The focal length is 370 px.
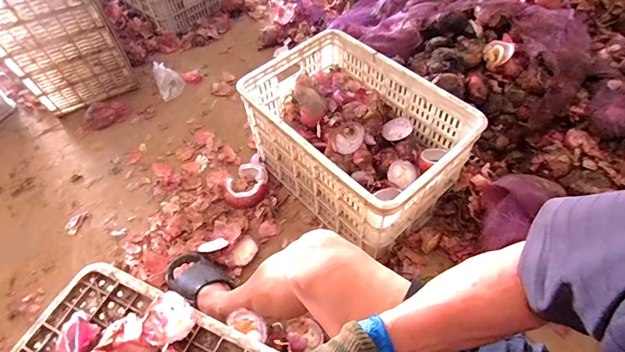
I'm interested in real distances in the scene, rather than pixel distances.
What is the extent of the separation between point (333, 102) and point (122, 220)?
68.1 cm

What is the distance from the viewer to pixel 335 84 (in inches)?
41.28

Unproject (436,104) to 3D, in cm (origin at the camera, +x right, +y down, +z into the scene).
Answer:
(30.8, -17.7, 91.2)

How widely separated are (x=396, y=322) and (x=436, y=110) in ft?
2.237

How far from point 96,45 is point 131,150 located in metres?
0.342

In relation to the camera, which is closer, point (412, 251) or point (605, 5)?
point (412, 251)

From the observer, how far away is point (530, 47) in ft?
3.298

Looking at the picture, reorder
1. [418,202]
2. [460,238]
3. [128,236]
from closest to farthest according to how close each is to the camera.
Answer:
[418,202] → [460,238] → [128,236]

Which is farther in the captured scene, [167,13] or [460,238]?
[167,13]

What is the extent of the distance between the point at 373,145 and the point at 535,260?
67.8 cm

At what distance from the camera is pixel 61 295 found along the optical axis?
0.636 metres

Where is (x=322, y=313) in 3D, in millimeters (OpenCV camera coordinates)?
(14, 193, 520)

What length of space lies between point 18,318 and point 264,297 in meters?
0.694

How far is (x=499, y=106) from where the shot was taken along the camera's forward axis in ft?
3.360

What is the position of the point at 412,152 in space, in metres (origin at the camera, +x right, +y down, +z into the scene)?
(0.253, -0.059, 0.934)

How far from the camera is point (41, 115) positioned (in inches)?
51.86

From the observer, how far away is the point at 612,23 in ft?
4.237

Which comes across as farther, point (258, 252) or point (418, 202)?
point (258, 252)

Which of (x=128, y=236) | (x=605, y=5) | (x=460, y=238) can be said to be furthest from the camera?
(x=605, y=5)

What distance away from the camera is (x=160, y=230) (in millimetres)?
1001

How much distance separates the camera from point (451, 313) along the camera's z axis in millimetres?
363

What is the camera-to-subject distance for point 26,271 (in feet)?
3.216

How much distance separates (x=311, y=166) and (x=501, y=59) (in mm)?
629
